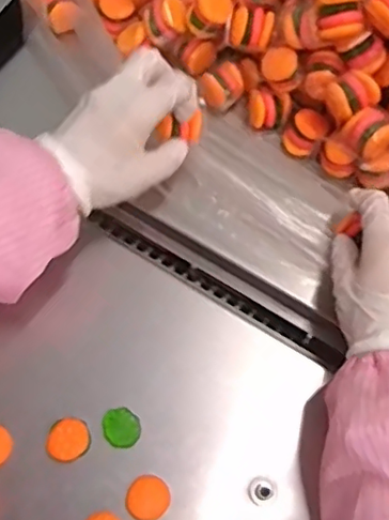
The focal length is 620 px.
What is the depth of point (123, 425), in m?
0.430
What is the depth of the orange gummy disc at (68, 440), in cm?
42.3
